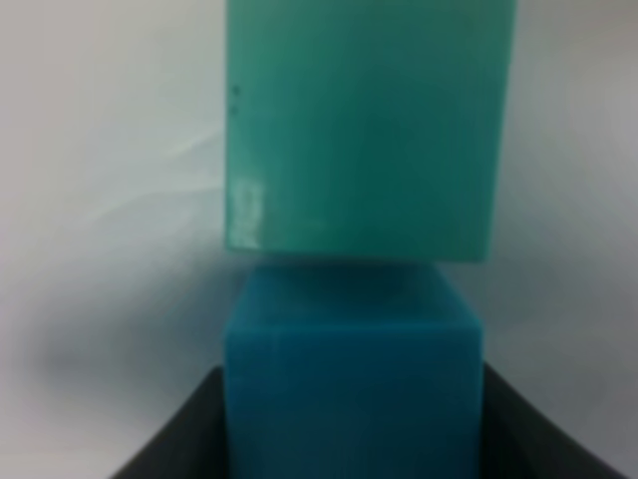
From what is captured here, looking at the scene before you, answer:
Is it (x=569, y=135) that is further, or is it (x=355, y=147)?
(x=569, y=135)

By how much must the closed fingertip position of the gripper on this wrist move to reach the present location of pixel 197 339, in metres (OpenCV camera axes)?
(-0.030, -0.011, 0.006)

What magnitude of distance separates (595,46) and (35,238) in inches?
4.51

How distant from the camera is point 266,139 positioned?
0.288 ft

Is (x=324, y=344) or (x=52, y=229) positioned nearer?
(x=324, y=344)

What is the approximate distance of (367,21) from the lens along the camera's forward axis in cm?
8.5

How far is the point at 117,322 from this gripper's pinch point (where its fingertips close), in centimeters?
4.9

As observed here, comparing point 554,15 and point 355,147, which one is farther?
point 554,15

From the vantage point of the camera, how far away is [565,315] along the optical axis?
4.89 inches

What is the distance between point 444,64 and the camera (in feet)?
0.285

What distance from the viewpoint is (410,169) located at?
3.52 inches

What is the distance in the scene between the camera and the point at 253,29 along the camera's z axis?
0.084 meters

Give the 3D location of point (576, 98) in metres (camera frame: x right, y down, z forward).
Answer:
(0.049, -0.028, 0.115)

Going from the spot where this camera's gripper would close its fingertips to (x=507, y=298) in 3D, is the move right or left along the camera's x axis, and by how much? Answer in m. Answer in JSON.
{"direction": "right", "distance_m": 0.034}

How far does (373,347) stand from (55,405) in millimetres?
75

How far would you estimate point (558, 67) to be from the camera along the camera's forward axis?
115 millimetres

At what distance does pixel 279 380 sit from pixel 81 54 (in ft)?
0.235

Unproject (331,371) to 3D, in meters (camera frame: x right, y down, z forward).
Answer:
(0.002, 0.021, 0.097)

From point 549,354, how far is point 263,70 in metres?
0.084

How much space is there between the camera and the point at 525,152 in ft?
0.384

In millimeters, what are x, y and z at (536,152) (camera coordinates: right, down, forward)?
(43, -18, 117)

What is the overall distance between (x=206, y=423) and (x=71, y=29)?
76 millimetres

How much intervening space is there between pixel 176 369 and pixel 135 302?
0.017 m

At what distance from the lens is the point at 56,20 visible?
0.113 m
